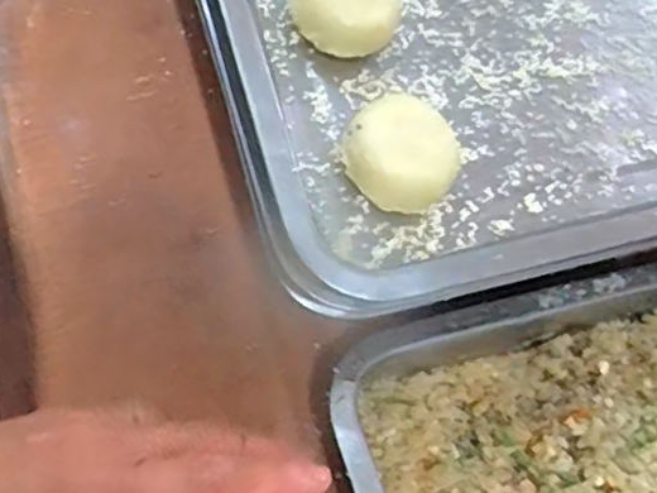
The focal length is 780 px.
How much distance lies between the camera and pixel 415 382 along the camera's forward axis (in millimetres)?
380

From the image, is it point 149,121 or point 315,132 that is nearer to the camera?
point 315,132

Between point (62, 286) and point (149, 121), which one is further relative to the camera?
point (149, 121)

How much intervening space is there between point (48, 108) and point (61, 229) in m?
0.073

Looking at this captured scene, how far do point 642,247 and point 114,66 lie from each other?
30.4 cm

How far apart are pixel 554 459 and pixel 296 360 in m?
0.129

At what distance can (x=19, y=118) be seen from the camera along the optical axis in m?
0.410

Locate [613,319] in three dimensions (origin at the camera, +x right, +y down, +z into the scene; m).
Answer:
(0.148, 0.038, 0.410)

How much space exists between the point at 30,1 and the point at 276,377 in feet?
0.853

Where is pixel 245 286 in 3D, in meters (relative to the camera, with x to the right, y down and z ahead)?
(-0.043, 0.021, 0.399)

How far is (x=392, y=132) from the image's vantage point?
0.348 metres

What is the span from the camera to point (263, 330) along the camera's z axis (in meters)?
0.391

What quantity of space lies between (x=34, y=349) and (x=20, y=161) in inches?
4.03

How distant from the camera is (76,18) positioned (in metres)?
0.447

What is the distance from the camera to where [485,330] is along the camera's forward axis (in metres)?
0.376

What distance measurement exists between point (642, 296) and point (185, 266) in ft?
0.766

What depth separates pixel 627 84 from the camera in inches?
16.76

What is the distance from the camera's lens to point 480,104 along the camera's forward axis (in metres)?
0.399

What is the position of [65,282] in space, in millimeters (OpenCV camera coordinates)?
(-130, 18, 379)

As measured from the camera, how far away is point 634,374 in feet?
1.281

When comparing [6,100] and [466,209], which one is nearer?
[466,209]
